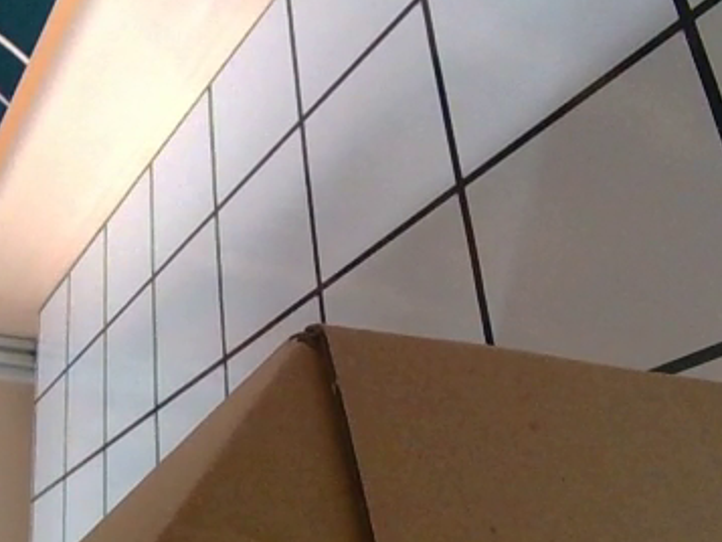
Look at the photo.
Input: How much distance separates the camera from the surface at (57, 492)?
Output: The camera is 0.678m from the surface at (57, 492).
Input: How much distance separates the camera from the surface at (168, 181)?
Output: The camera is 0.581m from the surface at (168, 181).
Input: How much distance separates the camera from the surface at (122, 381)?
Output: The camera is 0.593m from the surface at (122, 381).
